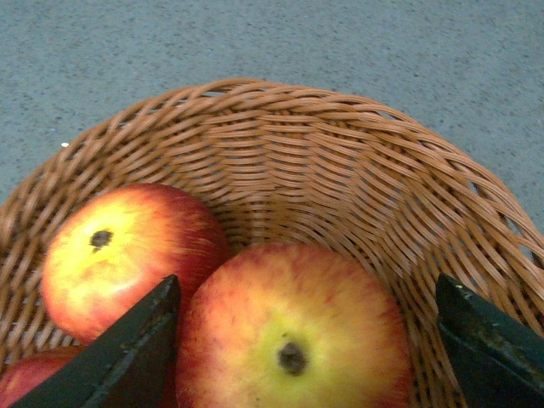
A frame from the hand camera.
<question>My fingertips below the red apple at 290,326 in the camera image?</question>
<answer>No.</answer>
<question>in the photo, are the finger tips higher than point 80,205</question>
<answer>No.</answer>
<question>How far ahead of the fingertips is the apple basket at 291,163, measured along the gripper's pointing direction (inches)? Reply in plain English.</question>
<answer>The along-axis distance from the fingertips to the apple basket at 291,163 works out to 3.7 inches.</answer>
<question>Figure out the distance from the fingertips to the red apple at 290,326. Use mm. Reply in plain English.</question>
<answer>Right now, the red apple at 290,326 is 19 millimeters from the gripper tips.</answer>
